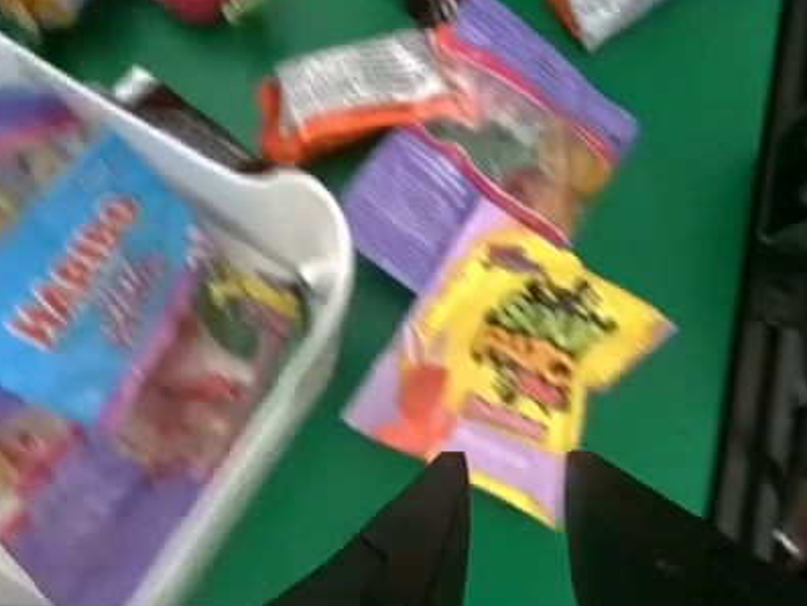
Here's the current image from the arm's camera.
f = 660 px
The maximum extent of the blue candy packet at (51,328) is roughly 7 centimeters.
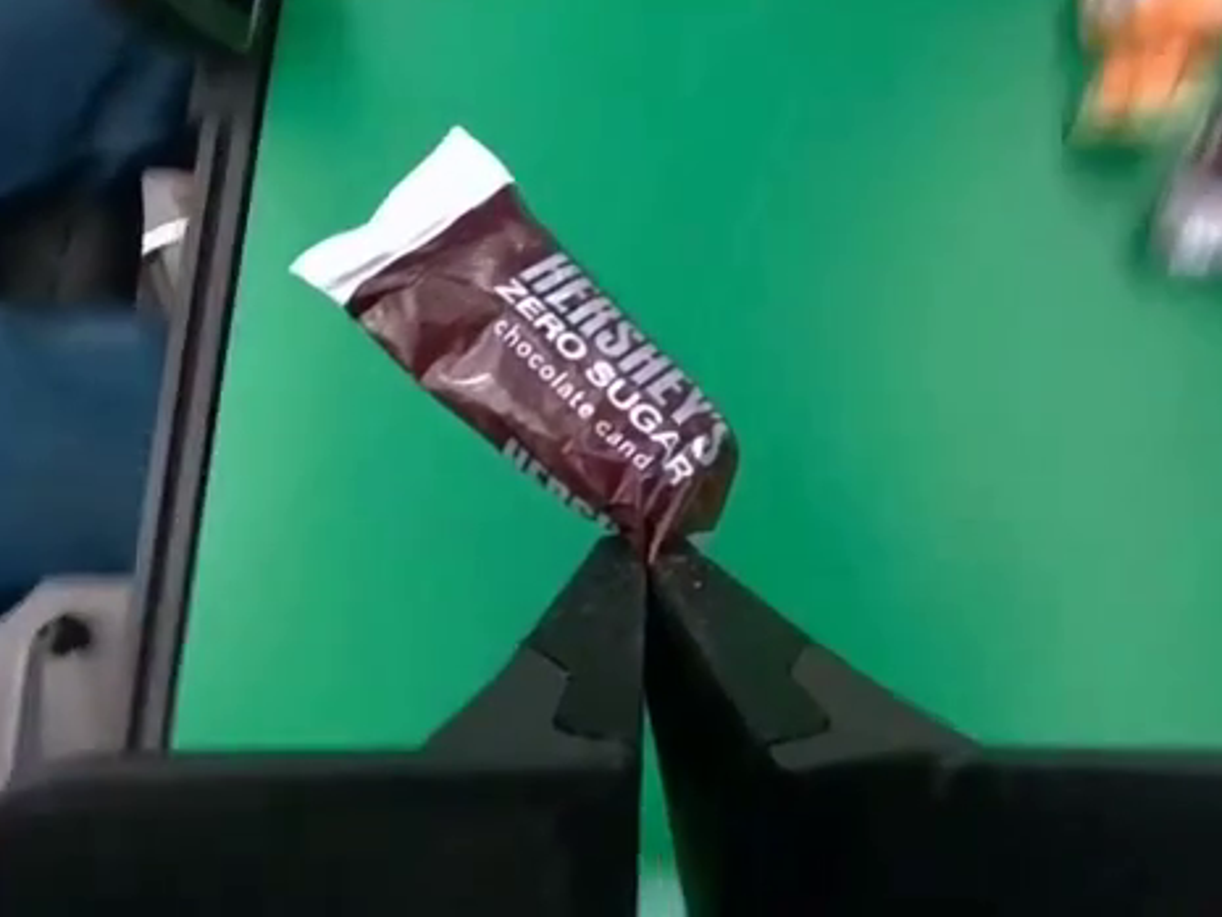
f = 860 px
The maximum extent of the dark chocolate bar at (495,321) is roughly 6 centimeters.
